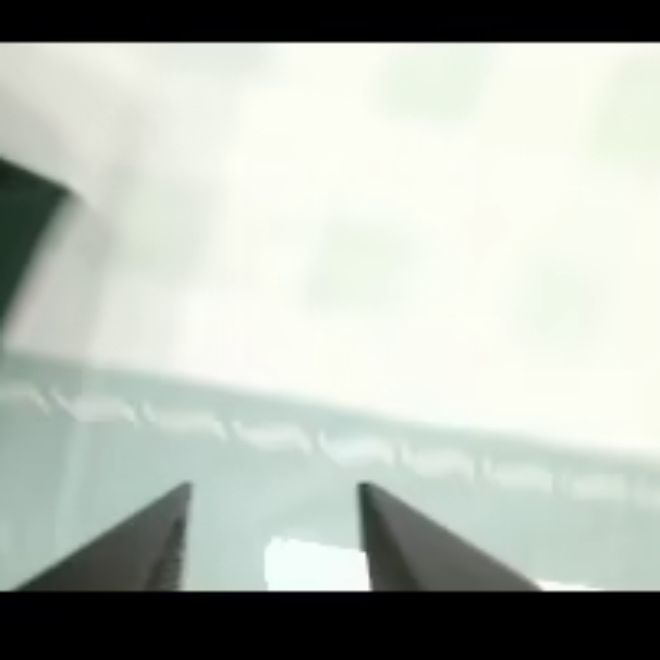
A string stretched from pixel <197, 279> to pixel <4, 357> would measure 3.1 inches.
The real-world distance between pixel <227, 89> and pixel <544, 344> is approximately 6.2 inches.
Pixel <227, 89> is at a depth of 10.1 inches.
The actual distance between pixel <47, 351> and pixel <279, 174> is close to 4.3 inches.
